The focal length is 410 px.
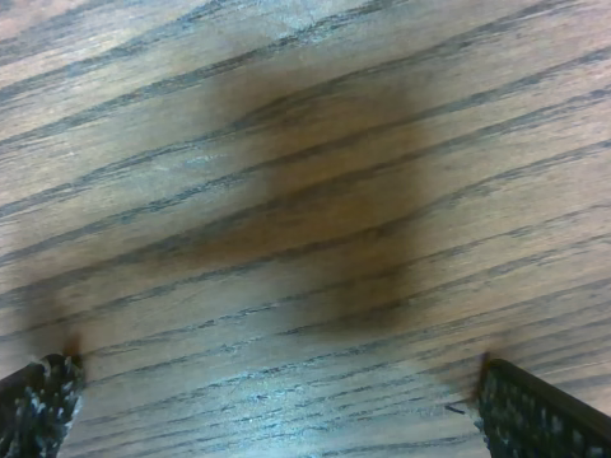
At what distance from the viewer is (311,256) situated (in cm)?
9.0

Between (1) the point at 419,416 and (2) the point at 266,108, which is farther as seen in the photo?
(1) the point at 419,416

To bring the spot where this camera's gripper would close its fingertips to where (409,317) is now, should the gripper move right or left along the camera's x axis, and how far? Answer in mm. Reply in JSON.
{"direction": "right", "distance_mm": 29}

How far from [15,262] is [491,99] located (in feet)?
0.35

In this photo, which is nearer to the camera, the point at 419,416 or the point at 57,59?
the point at 57,59

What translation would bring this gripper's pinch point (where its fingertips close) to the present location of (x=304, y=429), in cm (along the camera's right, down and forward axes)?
(0.5, 1.5, 0.8)

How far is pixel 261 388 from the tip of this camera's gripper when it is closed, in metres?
0.008

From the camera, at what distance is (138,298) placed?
0.09 meters

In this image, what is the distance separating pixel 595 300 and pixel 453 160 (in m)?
0.05

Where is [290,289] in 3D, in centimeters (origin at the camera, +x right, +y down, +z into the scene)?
(-0.3, 1.3, 9.2)

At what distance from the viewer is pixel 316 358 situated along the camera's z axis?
97 millimetres

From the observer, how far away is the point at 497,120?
84 millimetres

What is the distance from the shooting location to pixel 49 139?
81mm

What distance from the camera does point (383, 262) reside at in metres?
0.09

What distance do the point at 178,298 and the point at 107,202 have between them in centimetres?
2.6

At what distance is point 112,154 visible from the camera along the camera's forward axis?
0.08 metres

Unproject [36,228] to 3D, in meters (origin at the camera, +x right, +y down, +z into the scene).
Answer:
(-0.058, 0.000, 0.085)

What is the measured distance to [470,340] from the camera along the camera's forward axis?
98 millimetres

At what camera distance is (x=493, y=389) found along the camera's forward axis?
93 mm

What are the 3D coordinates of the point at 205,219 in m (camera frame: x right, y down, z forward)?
(-0.021, -0.002, 0.087)

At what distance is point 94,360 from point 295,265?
53 mm

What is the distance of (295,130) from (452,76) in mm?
32

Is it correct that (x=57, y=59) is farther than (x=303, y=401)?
No

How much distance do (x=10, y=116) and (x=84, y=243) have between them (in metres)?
0.03
